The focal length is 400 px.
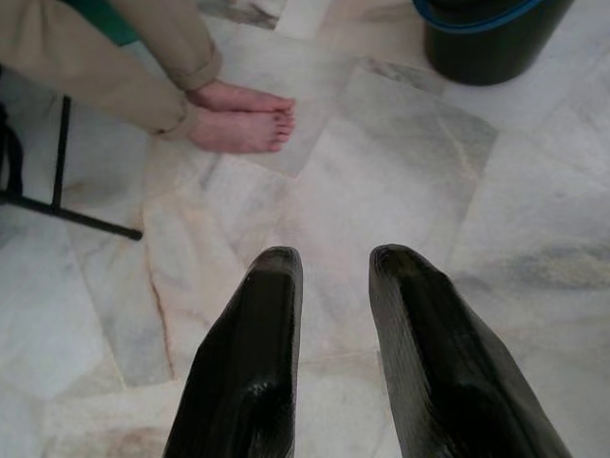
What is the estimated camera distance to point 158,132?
0.765 m

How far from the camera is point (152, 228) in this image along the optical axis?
87.9 cm

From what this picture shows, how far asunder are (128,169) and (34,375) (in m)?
0.491

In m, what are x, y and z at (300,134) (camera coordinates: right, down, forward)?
(-0.010, -0.205, 0.862)

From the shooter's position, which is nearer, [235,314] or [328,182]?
[235,314]

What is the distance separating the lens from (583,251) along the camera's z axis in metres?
0.670

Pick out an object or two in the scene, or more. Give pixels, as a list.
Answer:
- bin (494, 31)

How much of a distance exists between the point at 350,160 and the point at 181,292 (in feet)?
1.443

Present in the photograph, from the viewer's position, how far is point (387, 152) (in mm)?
806

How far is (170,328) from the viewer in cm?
80.4

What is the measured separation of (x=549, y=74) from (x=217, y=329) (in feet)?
3.061

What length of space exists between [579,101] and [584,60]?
9.5cm

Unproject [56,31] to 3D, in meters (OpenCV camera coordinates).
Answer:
(-0.326, -0.258, 0.520)

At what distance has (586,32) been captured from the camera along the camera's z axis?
2.610 ft

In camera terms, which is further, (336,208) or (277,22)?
(277,22)

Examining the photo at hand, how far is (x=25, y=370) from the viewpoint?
86.1cm

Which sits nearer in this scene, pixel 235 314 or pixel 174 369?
pixel 235 314

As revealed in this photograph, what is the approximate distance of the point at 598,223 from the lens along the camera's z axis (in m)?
0.678
